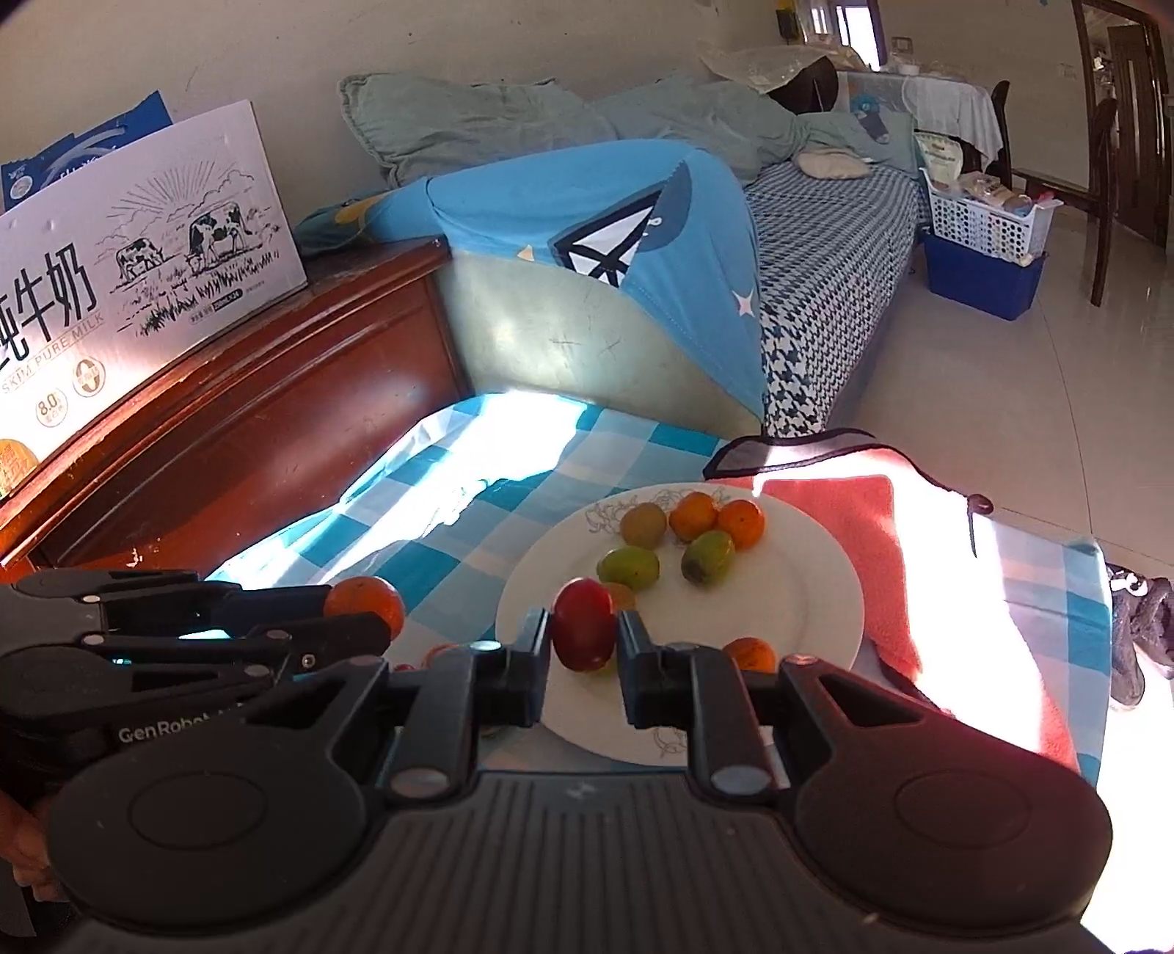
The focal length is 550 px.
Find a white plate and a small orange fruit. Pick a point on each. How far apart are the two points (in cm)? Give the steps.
White plate: at (792, 591), depth ≈ 28.7 cm
Small orange fruit: at (739, 518), depth ≈ 31.3 cm
Gap in the image plane ≈ 4.7 cm
Depth gap = 31.3 - 28.7 = 2.6 cm
Total distance = √(gap in the image plane² + depth gap²) = √(4.7² + 2.6²) = 5.4 cm
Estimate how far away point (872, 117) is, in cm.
124.8
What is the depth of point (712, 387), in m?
0.418
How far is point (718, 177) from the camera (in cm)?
33.2
